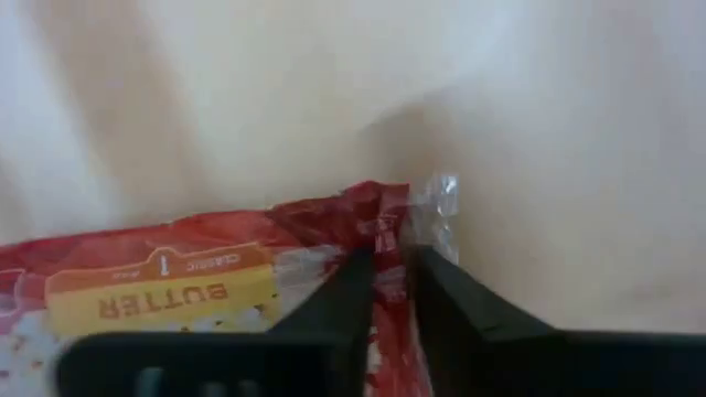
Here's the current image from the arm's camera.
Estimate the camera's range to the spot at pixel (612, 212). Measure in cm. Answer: ~10.4 centimeters
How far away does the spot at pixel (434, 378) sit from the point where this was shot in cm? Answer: ~8.4 centimeters
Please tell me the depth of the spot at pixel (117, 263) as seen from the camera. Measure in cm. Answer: ~10.1 centimeters
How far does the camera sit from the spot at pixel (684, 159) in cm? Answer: ~10.1 centimeters
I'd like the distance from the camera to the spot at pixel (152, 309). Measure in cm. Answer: ~10.0 centimeters
